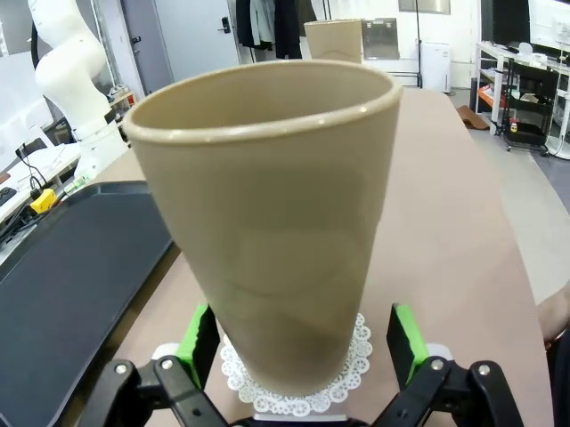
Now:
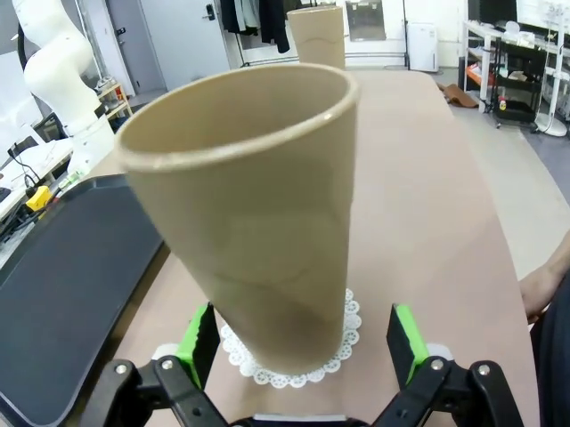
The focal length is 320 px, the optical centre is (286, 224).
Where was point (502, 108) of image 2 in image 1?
[513, 130]
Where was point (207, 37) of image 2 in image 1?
[222, 51]
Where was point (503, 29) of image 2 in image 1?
[516, 50]
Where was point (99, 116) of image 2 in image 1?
[109, 121]
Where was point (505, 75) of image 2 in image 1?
[517, 96]
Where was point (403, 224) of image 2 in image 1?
[418, 246]
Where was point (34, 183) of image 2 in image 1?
[40, 186]
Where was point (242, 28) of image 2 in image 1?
[257, 43]
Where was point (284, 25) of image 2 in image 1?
[299, 41]
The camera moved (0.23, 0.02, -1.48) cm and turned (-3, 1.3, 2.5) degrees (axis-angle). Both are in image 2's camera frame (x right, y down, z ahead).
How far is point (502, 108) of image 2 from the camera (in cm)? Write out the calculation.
In image 1: (513, 130)
Lens distortion: too large to triangulate
Depth ≈ 201.3 cm
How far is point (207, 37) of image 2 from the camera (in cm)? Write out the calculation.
In image 1: (222, 51)
Lens distortion: too large to triangulate
Depth ≈ 331.6 cm
